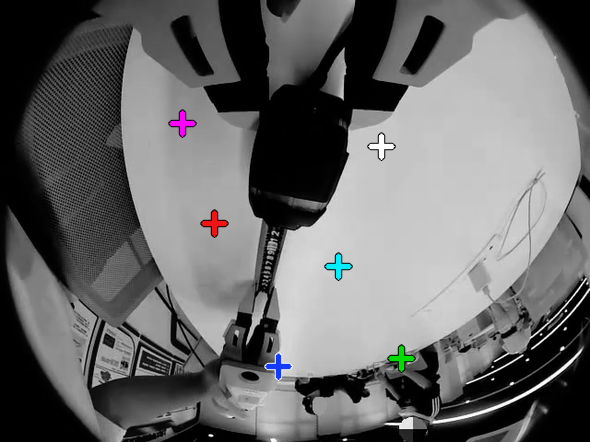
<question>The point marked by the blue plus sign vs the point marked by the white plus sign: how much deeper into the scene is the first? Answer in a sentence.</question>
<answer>Measured from the camera, the point marked by the blue plus sign sits behind the point marked by the white plus sign by 67.2 centimeters.</answer>
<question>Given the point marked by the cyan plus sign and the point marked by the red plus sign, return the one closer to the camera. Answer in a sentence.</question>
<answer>Depth-wise, of the point marked by the cyan plus sign and the point marked by the red plus sign, the nearer is the point marked by the red plus sign.</answer>
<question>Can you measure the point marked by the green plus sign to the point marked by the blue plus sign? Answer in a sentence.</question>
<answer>Going straight from the point marked by the green plus sign to the point marked by the blue plus sign covers 70.3 centimeters.</answer>
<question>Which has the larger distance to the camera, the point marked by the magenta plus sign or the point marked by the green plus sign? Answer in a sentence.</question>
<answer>Looking at the point marked by the magenta plus sign and the point marked by the green plus sign, the one further back is the point marked by the green plus sign.</answer>
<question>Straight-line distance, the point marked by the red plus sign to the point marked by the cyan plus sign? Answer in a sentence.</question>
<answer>Going straight from the point marked by the red plus sign to the point marked by the cyan plus sign covers 16.9 centimeters.</answer>
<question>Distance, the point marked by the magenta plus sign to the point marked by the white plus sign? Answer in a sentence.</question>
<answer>The Euclidean distance from the point marked by the magenta plus sign to the point marked by the white plus sign measures 18.2 centimeters.</answer>
